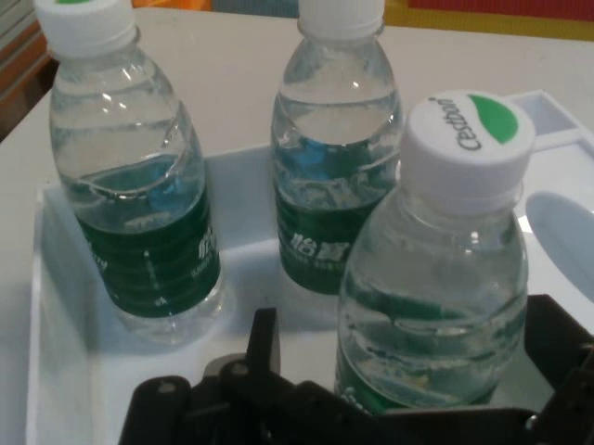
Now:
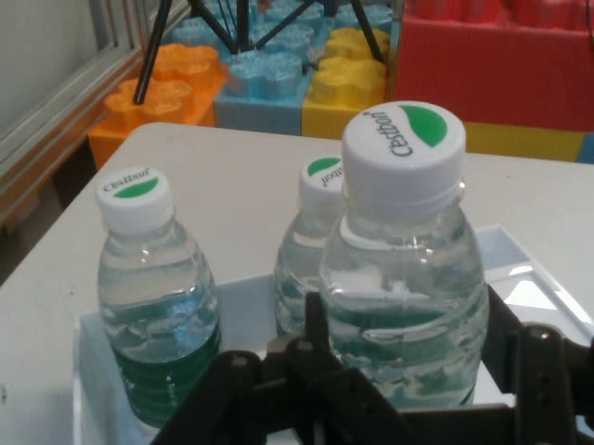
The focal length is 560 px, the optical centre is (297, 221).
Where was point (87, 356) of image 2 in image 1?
[55, 236]
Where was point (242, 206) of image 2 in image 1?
[240, 93]
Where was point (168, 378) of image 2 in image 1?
[146, 254]
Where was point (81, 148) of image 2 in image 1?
hidden
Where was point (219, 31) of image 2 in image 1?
out of view
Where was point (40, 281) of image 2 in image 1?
[12, 170]
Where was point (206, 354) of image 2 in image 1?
[192, 228]
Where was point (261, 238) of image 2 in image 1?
[261, 126]
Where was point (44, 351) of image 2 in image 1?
[16, 243]
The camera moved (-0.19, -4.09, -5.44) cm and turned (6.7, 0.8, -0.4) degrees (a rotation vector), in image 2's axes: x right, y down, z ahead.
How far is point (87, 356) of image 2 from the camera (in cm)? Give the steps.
Same point in image 1: (55, 236)
Lens distortion: small
Without the rotation = (55, 236) rotated by (-6.7, -0.8, 0.4) degrees = (43, 301)
Shift in y = 301 − 356 = -55 px
Pixels from centre = 301 − 221 = 80 px
Depth = (focal length × move down − pixels from centre × move ahead) ÷ shift = (560 × (-4.09) − 80 × (-5.44)) ÷ (-55) = (-2290.4 − (-435.2)) ÷ (-55) = -1855.2 ÷ (-55) = 33.7 cm
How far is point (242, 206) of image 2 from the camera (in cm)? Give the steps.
Same point in image 1: (240, 93)
Lens distortion: small
Without the rotation = (240, 93) rotated by (-6.7, -0.8, 0.4) degrees = (234, 160)
Shift in y = 160 − 206 = -46 px
Pixels from centre = 160 − 221 = -61 px
Depth = (focal length × move down − pixels from centre × move ahead) ÷ shift = (560 × (-4.09) − (-61) × (-5.44)) ÷ (-46) = (-2290.4 − 331.84) ÷ (-46) = -2622.24 ÷ (-46) = 57.0 cm
